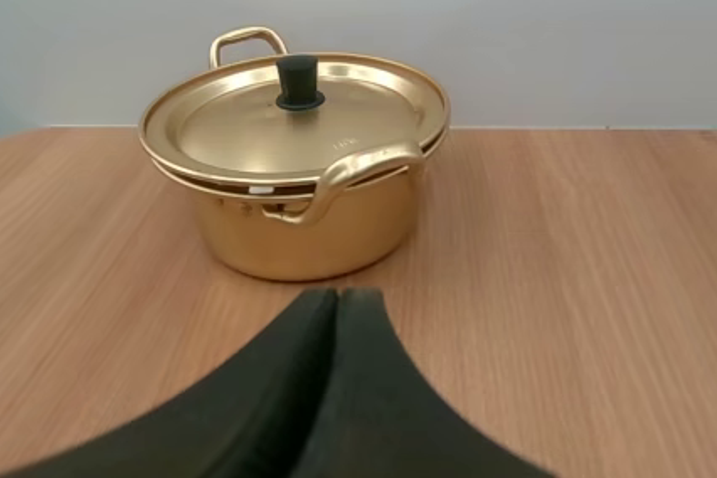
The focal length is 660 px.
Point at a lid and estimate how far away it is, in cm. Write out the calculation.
Pixel: (292, 111)
Edges: (139, 126), (449, 112)
Apparent span = √((449 - 139)² + (126 - 112)²) = 310 px
Real span ≈ 16.6 cm
Distance from the camera = focal length · real span / apparent span = 660 · 16.6 / 310 = 35.3 cm
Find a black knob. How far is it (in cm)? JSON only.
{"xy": [298, 79], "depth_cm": 35.5}
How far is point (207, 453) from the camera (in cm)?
6.1
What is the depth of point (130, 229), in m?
0.40
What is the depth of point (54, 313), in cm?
33.5
